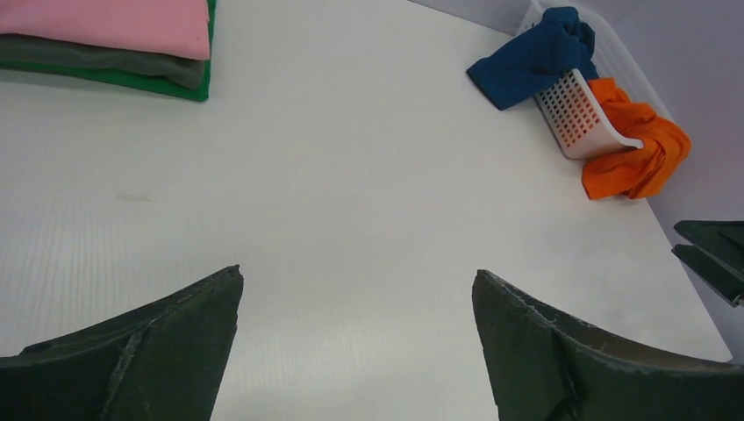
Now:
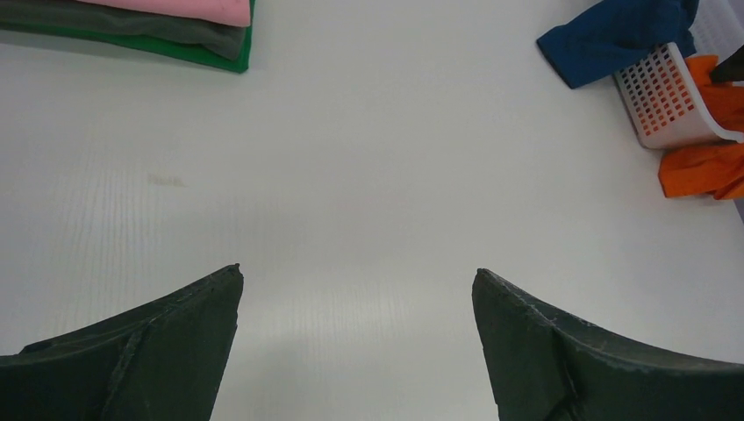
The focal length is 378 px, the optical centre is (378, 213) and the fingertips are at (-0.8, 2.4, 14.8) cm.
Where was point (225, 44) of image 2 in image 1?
[187, 75]
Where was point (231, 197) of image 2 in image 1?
[197, 213]
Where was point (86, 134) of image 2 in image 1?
[55, 158]
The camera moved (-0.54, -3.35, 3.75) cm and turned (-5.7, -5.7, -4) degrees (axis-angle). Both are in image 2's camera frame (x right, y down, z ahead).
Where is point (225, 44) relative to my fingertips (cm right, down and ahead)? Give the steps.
Same point in image 1: (187, 75)
Lens distortion: small
Corrected for the turn = (187, 75) rotated by (5.7, 5.7, 4) degrees = (236, 26)
Parallax in y = 26 - 44 = -18 px
Pixels from centre = 26 - 213 = -187 px
Depth = (focal length * move down - pixels from centre * move ahead) / parallax = (378 * (-3.35) - (-187) * 3.75) / (-18) = (-1266.3 - (-701.25)) / (-18) = -565.05 / (-18) = 31.4 cm
Right of the camera ~ -12.8 cm
Down from the camera ~ -14.2 cm
From the fingertips = (right, down, depth) - fingertips = (-12.8, -14.2, 31.4) - (-0.8, 2.4, 14.8) = (-12.0, -16.6, 16.6) cm
Is that point where the fingertips would close? no
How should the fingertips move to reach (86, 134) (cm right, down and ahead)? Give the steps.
Same point in image 1: (55, 158)
Lens distortion: small
Corrected for the turn = (55, 158) rotated by (5.7, 5.7, 4) degrees = (115, 104)
Parallax in y = 104 - 134 = -30 px
Pixels from centre = 104 - 213 = -109 px
Depth = (focal length * move down - pixels from centre * move ahead) / parallax = (378 * (-3.35) - (-109) * 3.75) / (-30) = (-1266.3 - (-408.75)) / (-30) = -857.55 / (-30) = 28.6 cm
Right of the camera ~ -22.4 cm
Down from the camera ~ -6.1 cm
From the fingertips = (right, down, depth) - fingertips = (-22.4, -6.1, 28.6) - (-0.8, 2.4, 14.8) = (-21.6, -8.5, 13.8) cm
Is that point where the fingertips would close? no
